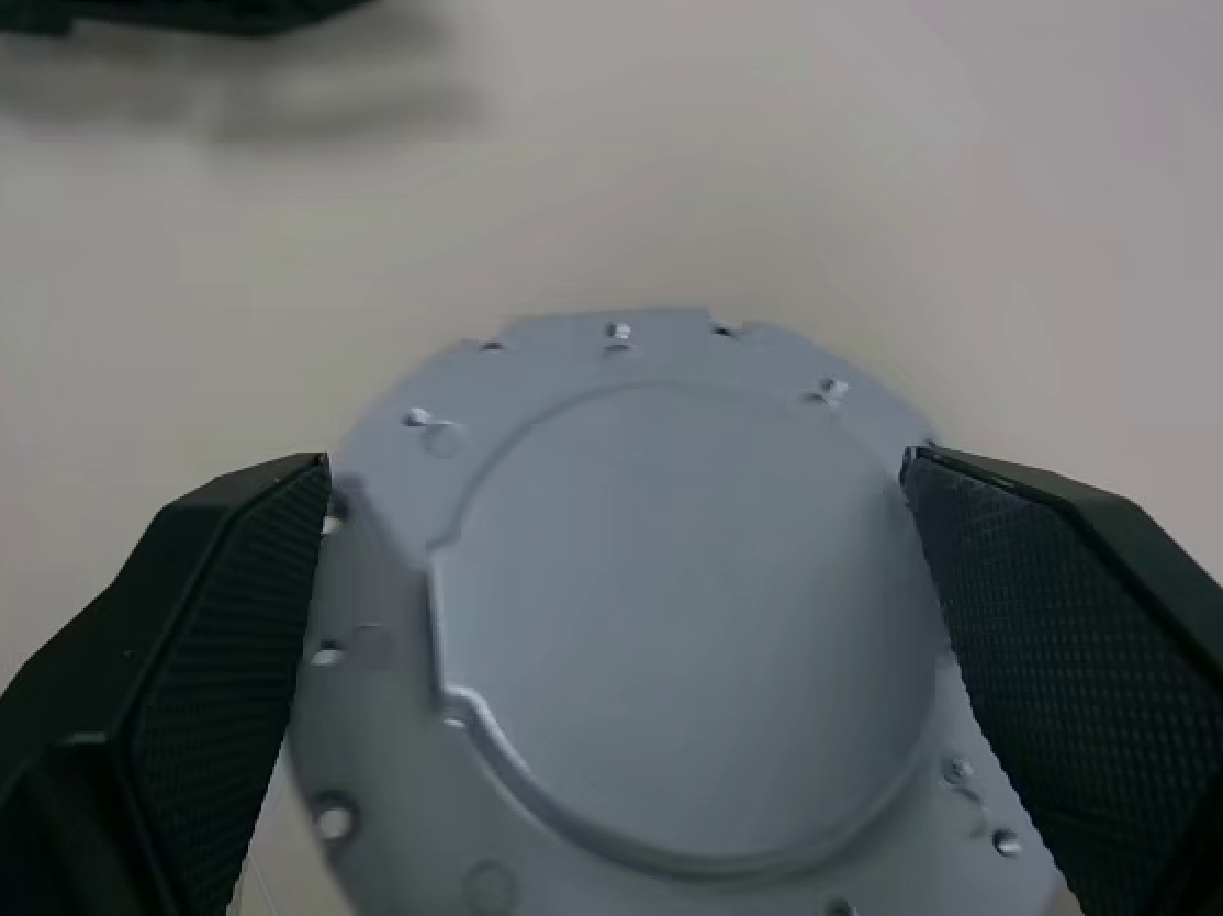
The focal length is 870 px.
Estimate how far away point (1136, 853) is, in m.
0.063
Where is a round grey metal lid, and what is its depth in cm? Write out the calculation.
Position in the image: (686, 618)
Opposite edges: (435, 639), (933, 617)
Span in the image = √((933 - 435)² + (639 - 617)²) = 498 px
Physical span ≈ 5.2 cm
Distance = focal length · physical span / span in the image = 870 · 5.2 / 498 = 9.1 cm
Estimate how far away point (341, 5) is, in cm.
19.0
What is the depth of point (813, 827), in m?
0.080
